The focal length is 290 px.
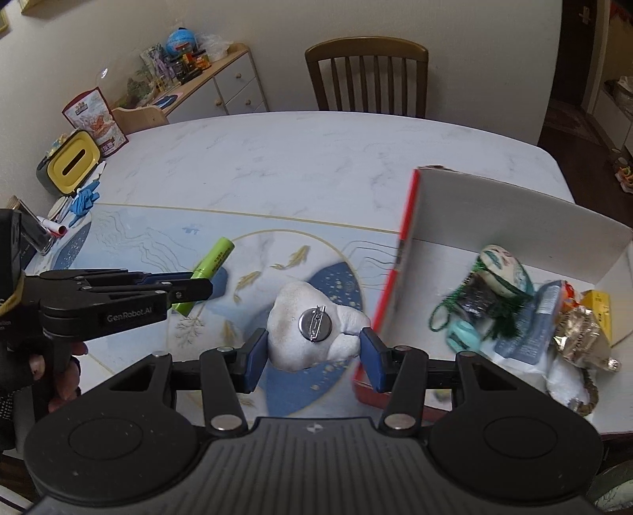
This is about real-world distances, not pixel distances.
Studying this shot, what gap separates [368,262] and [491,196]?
6.33 inches

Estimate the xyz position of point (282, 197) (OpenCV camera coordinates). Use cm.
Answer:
(-4.7, -10.0, 43.6)

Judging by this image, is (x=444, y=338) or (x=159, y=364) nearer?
(x=159, y=364)

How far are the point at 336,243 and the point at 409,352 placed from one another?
0.922 feet

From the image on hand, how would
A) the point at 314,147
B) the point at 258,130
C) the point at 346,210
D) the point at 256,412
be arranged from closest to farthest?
1. the point at 256,412
2. the point at 346,210
3. the point at 314,147
4. the point at 258,130

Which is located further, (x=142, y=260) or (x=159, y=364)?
(x=142, y=260)

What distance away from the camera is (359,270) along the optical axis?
34.3cm

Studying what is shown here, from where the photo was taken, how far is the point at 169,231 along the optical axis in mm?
449

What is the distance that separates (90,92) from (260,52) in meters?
0.766

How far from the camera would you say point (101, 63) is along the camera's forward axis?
2.173ft

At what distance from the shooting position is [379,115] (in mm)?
523

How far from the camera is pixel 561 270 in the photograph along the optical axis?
271 mm

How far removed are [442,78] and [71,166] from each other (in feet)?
4.373

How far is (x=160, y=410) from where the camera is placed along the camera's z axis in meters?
0.055

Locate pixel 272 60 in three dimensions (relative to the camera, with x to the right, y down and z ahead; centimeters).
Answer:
(-17.9, -89.1, 106.3)

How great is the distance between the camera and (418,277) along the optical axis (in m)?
0.320

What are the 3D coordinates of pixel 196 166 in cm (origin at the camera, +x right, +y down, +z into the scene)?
(-23.8, -19.7, 54.4)

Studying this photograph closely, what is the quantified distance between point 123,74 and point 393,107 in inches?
41.42

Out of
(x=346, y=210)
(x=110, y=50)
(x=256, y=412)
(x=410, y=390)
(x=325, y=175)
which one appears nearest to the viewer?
(x=410, y=390)

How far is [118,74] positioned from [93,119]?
11.26 inches

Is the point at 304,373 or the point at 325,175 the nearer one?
the point at 304,373

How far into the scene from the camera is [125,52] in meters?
0.739

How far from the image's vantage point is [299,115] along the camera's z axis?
575 mm
